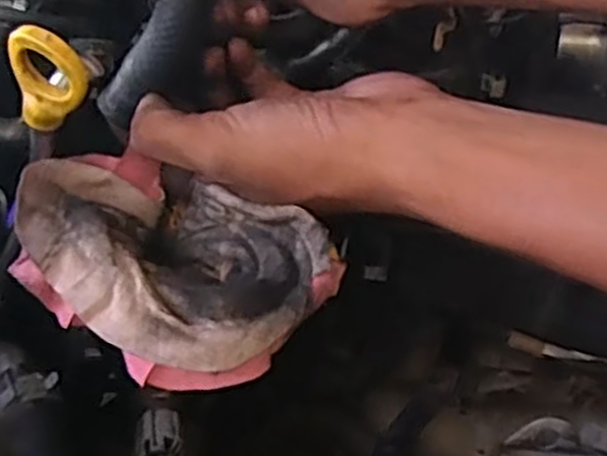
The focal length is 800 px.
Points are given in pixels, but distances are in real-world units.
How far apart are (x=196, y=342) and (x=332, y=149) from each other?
0.089 m

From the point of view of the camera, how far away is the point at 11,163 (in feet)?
1.297

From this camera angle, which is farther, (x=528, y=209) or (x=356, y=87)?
(x=356, y=87)

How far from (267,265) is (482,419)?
0.784 feet

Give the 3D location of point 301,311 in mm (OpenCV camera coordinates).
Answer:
(-1, 32, 305)

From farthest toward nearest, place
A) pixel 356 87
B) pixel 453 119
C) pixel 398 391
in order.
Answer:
pixel 398 391
pixel 356 87
pixel 453 119

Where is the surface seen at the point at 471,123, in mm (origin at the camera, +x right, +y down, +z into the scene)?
(64, -40, 307)

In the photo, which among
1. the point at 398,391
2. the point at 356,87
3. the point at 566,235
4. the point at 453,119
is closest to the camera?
the point at 566,235

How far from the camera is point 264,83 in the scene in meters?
0.388

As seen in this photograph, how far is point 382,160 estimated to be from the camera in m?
0.305

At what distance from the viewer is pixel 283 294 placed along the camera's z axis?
306mm

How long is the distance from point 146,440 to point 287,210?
0.116 metres

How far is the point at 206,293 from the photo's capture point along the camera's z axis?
0.962 ft

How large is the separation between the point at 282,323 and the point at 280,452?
229 mm

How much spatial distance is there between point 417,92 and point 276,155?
0.064 m

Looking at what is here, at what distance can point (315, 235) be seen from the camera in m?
0.326

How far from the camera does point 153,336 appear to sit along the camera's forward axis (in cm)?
28.1

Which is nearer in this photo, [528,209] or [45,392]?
[528,209]

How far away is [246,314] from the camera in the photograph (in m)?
0.295

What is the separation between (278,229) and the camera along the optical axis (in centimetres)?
33.9

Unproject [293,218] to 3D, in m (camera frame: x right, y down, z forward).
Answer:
(-0.004, -0.004, 0.331)

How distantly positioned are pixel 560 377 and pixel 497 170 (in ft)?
0.709

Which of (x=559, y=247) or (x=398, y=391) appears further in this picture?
(x=398, y=391)
